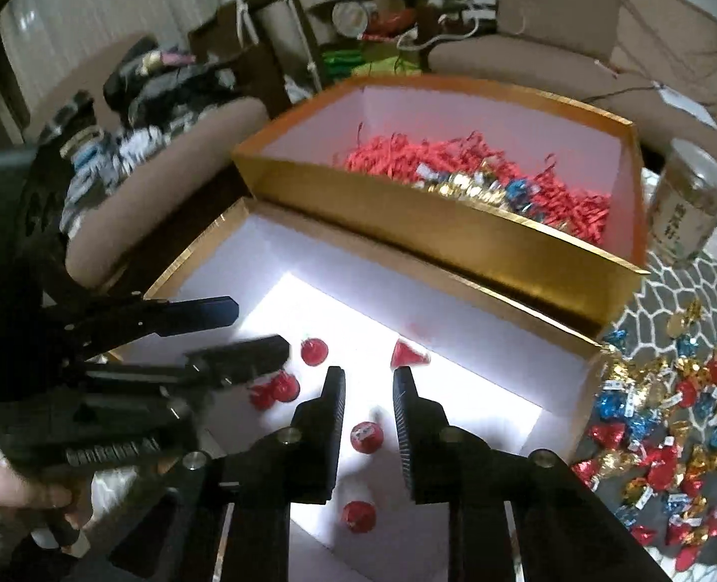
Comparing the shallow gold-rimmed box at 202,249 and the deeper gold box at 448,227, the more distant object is the shallow gold-rimmed box.
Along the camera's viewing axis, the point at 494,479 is 2.3 in out.
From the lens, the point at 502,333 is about 5.4 in away.
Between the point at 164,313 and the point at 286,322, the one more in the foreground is the point at 164,313.
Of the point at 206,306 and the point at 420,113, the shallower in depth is the point at 206,306.
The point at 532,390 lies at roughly 6.2 in from the camera.
